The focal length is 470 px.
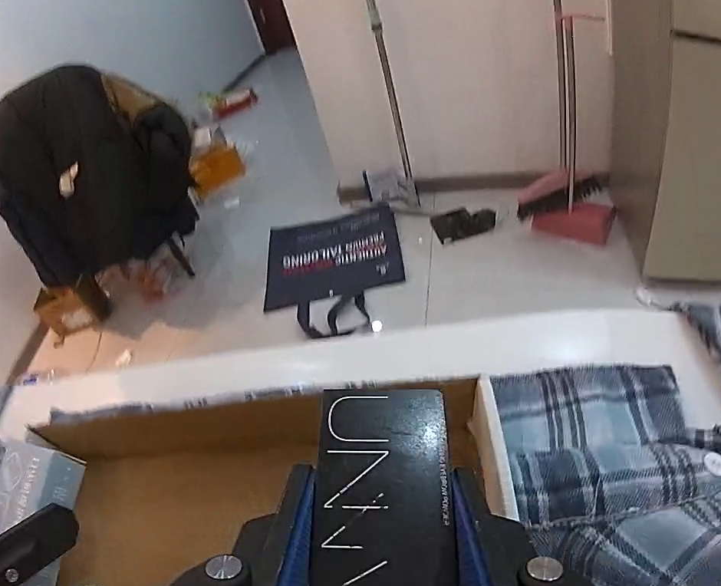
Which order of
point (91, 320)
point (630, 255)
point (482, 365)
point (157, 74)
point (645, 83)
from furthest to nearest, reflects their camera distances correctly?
1. point (157, 74)
2. point (91, 320)
3. point (630, 255)
4. point (645, 83)
5. point (482, 365)

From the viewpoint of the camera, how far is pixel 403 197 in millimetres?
1582

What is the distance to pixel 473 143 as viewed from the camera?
1447 mm

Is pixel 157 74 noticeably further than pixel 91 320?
Yes

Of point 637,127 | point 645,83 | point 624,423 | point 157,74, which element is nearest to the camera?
point 624,423

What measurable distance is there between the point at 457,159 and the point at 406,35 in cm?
45.7

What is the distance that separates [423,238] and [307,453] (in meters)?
1.30

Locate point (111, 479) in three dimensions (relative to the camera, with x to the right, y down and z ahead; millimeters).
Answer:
(-136, 95, 214)

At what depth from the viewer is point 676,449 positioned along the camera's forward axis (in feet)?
0.52

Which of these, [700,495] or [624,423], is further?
[624,423]

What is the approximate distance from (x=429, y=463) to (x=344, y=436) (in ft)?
0.08

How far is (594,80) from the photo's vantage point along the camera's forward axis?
3.866 feet

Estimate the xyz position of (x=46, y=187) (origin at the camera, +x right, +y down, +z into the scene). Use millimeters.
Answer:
(-896, -334, 1116)

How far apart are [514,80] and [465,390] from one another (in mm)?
1348

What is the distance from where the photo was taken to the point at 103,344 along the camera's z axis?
151.0 centimetres

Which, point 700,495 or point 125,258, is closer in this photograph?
point 700,495

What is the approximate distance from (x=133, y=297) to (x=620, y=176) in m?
1.74

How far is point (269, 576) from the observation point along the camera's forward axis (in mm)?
72

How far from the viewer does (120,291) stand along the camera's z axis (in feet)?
5.65

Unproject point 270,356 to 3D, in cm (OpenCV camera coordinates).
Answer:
(-5.1, 3.5, 26.3)

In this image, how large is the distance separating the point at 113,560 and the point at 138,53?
9.373 feet

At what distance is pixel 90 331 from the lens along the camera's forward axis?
1.59m

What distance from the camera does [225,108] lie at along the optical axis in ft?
9.26
